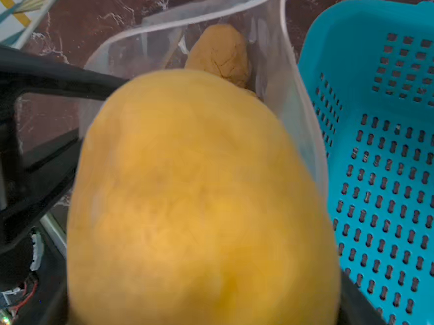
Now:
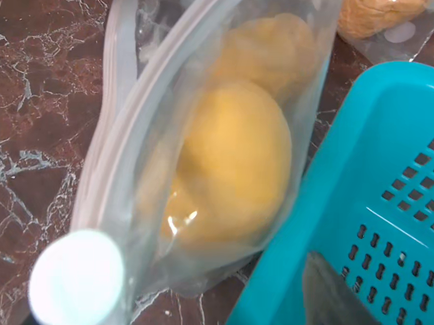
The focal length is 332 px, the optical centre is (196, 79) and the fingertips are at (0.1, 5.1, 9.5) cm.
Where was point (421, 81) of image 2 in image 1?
[359, 11]
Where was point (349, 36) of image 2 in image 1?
out of view
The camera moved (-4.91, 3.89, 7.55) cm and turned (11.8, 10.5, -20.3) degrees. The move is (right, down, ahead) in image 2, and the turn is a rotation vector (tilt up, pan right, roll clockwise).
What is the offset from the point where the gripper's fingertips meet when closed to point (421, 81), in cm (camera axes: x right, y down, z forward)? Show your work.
In image 1: (359, 11)
Lens distortion: small
With the camera's turn undone = (359, 11) rotated by (-11.8, -10.5, 20.3) degrees = (290, 127)
Parallax in x = 290 - 421 = -131 px
Pixels from centre = 290 - 196 = 94 px
Depth = (focal length · move right - pixels from centre · move ahead) / parallax = (332 · (-4.91) - 94 · 7.55) / (-131) = (-1630.12 - 709.7) / (-131) = -2339.82 / (-131) = 17.9 cm
Right of the camera = (x - centre x) · depth / focal length = (421 - 196) · 17.9 / 332 = 12.1 cm
Down from the camera = (y - centre y) · depth / focal length = (81 - 79) · 17.9 / 332 = 0.1 cm
From the fingertips = (right, down, depth) - fingertips = (12.1, 0.1, 17.9) - (0.1, 5.1, 9.5) = (12.0, -5.0, 8.4) cm
Between the fingers? no
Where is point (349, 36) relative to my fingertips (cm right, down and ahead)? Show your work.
In image 1: out of view, so can't triangulate
Depth ≈ 30.4 cm
Right of the camera ≈ 14.1 cm
Down from the camera ≈ -3.7 cm
From the fingertips = (right, down, depth) - fingertips = (14.1, -3.7, 30.4) - (0.1, 5.1, 9.5) = (14.0, -8.8, 20.9) cm
Between the fingers? no
